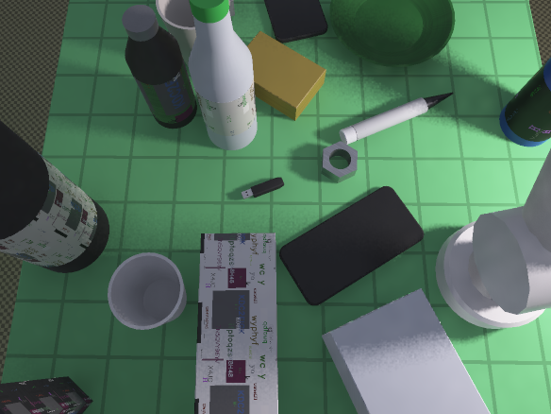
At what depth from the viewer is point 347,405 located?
49.2 cm

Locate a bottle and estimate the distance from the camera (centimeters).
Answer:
(221, 68), 41.8 centimeters

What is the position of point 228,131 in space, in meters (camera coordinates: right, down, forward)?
(-0.051, -0.081, 0.521)

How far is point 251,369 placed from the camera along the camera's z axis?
0.433m

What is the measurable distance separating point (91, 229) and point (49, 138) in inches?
6.29

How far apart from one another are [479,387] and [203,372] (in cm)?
27.7

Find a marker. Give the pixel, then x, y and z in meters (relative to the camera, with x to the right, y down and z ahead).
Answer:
(390,118), at (0.133, -0.103, 0.562)

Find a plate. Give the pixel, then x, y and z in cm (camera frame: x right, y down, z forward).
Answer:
[392, 15], at (15.1, -24.7, 62.0)

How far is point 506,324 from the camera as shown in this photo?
48.2 centimetres

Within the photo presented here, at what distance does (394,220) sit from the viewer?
1.764 feet

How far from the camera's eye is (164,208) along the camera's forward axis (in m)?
0.549

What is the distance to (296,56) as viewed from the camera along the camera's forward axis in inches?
22.40

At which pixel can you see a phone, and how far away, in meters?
(350, 245), 0.530 meters

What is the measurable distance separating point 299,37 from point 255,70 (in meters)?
0.089

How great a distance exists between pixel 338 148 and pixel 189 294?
22.9cm

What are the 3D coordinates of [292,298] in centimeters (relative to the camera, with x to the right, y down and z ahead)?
(1.7, 9.6, 52.1)

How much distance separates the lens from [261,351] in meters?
0.438

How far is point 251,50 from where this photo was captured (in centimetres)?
57.1
